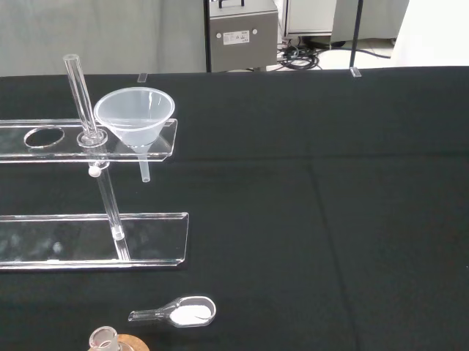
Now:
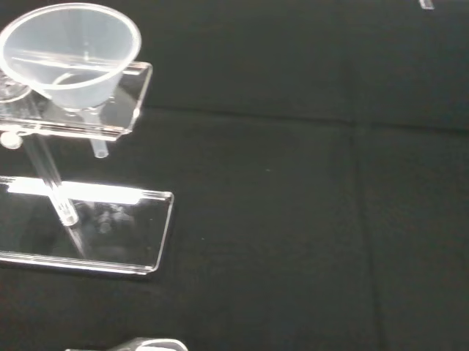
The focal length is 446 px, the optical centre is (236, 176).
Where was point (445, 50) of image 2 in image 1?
[371, 105]
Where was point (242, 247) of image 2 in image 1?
[241, 243]
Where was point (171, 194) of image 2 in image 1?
[187, 214]
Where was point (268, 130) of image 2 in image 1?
[250, 168]
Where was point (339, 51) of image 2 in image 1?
[295, 112]
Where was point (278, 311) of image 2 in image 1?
[270, 279]
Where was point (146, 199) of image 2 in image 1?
[170, 219]
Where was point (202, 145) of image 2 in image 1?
[204, 182]
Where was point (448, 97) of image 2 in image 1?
[375, 136]
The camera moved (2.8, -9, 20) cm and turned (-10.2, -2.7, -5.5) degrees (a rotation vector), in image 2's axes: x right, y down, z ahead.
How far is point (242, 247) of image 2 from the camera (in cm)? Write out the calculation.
In image 1: (241, 243)
Lens distortion: small
Corrected for the turn = (241, 243) rotated by (10.2, 2.7, 5.5) degrees = (259, 164)
Shift in y = 164 - 247 = -83 px
Pixels from centre = 164 - 176 = -12 px
Depth = (focal length * move down - pixels from centre * move ahead) / shift = (446 * (-9) - (-12) * 20) / (-83) = (-4014 - (-240)) / (-83) = -3774 / (-83) = 45.5 cm
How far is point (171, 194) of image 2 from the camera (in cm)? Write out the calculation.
In image 1: (187, 214)
Lens distortion: small
Corrected for the turn = (187, 214) rotated by (10.2, 2.7, 5.5) degrees = (209, 131)
Shift in y = 131 - 194 = -63 px
Pixels from centre = 131 - 176 = -45 px
Depth = (focal length * move down - pixels from centre * move ahead) / shift = (446 * (-9) - (-45) * 20) / (-63) = (-4014 - (-900)) / (-63) = -3114 / (-63) = 49.4 cm
